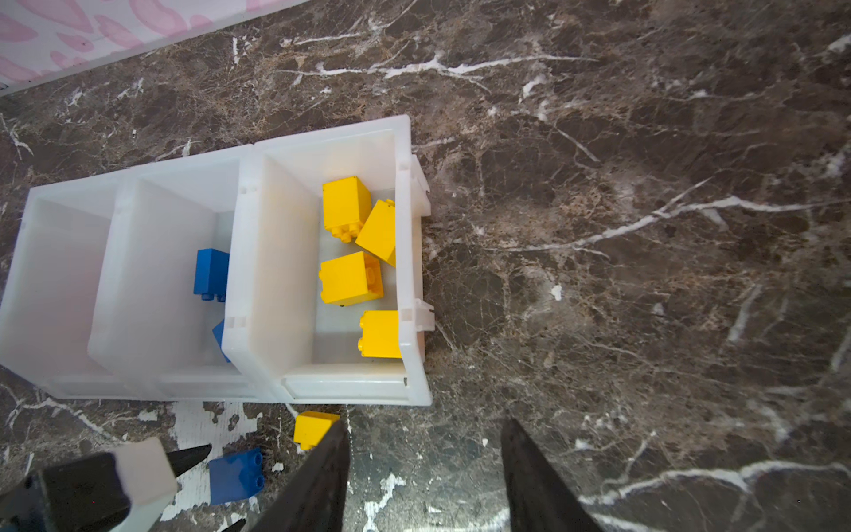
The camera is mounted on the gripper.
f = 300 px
Operator: Could you check whether the blue lego near column 237, row 481 is right or left of the gripper in this image?
Robot: Left
Operator: Left or right: which way does the yellow brick near column 379, row 322 travel to reach the blue lego near column 237, row 481 in this shot?
Robot: Left
Operator: Determine whether the gripper lies to the right or left of the small yellow lego near column 347, row 200 in image coordinates.
Robot: Right
Operator: Would the fingertips end up short of the blue lego near column 237, row 481 if the gripper moved forward exactly 0.063 m? Yes or no?
Robot: Yes
